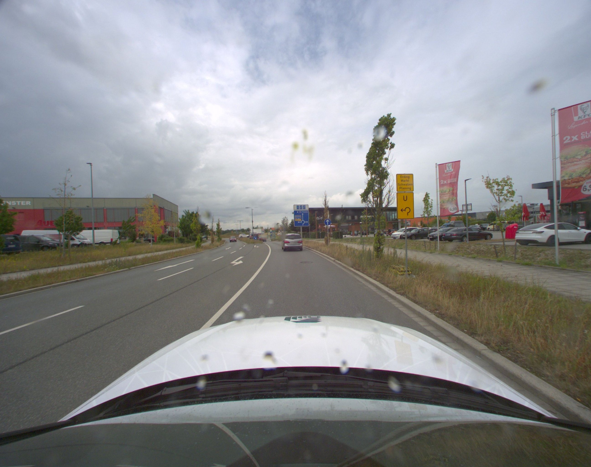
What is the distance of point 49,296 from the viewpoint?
6.68 metres

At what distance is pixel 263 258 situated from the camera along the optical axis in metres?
14.2

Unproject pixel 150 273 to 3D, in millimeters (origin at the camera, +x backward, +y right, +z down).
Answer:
(-10369, -7013, 1894)

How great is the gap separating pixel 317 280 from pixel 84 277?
396 inches

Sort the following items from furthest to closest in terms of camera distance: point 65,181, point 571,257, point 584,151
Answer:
point 65,181
point 571,257
point 584,151

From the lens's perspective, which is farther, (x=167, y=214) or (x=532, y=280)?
(x=167, y=214)

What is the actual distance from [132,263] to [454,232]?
26952mm

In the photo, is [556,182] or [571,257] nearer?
[556,182]

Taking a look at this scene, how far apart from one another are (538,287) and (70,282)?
1463 centimetres

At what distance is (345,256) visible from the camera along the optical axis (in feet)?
38.5

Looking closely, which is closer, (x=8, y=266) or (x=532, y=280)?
(x=532, y=280)

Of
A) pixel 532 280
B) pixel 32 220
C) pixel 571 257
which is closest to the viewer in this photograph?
pixel 532 280

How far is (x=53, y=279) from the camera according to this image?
8598 mm

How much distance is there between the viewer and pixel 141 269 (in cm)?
1214

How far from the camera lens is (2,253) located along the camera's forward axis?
17.9 metres

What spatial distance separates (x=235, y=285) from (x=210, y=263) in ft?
22.7

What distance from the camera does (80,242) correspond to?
27043 mm

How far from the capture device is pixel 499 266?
7.78m

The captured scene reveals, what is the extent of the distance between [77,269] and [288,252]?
1302cm

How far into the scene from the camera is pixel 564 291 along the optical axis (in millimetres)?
4702

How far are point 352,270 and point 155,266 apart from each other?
37.7ft

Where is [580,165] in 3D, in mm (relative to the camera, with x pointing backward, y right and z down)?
(-9042, 11489, -2689)

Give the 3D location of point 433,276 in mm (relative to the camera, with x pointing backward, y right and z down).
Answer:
(-6718, 4076, 1331)
